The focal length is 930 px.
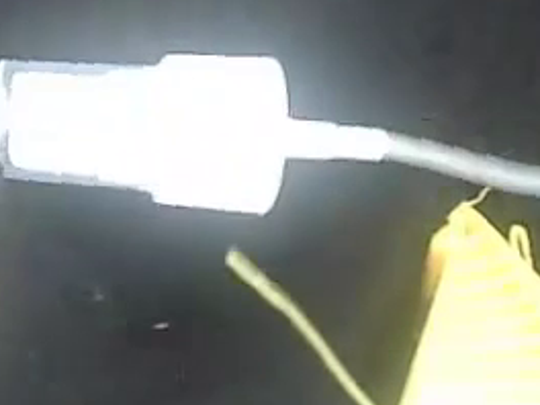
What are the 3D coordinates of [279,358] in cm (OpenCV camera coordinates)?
(0.1, 2.8, 17.6)

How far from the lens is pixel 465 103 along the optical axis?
6.08 inches

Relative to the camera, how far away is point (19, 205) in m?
0.149

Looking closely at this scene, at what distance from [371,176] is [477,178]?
0.017 m

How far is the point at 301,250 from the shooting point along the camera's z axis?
164mm

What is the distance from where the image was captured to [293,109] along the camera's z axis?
0.149 m

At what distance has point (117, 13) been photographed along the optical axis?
0.135 metres

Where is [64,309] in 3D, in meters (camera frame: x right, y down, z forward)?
(-0.035, 0.019, 0.162)

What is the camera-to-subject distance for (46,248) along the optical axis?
0.154m

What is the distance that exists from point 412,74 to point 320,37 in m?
0.016

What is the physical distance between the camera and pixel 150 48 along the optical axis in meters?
0.139

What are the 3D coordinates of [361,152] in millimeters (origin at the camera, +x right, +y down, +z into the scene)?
(14, -8, 155)

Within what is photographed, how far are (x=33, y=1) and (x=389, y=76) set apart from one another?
57mm

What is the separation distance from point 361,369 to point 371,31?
2.62 inches

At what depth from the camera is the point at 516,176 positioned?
16.3 cm

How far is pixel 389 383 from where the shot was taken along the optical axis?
0.184 meters
